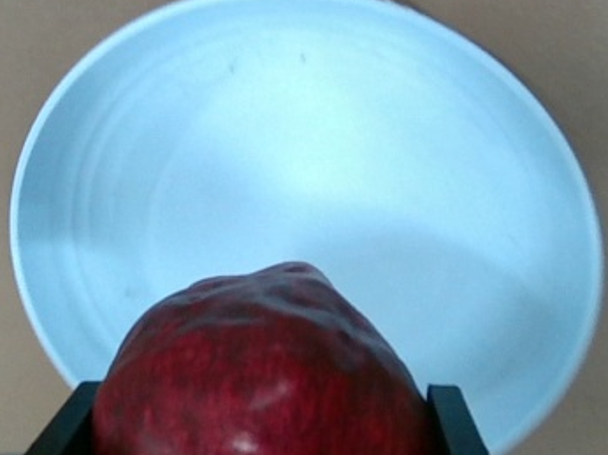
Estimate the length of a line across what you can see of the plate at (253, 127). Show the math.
Actual size ≈ 19.1 cm
Edge pixels: (19, 156), (602, 251)
Size in pixels = √((602 - 19)² + (251 - 156)²) = 591 px
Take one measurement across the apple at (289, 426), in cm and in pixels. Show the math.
Actual size ≈ 6.6 cm
Edge pixels: (92, 426), (433, 426)
Size in pixels = 433 - 92 = 341 px
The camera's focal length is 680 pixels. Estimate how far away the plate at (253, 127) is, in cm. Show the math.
Depth = focal length · actual size / size in pixels = 680 · 19.1 / 591 = 22.0 cm
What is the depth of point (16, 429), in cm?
31.0
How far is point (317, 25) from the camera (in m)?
0.208
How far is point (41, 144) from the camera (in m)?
0.226
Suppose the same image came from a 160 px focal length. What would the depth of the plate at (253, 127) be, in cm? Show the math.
Depth = focal length · actual size / size in pixels = 160 · 19.1 / 591 = 5.2 cm
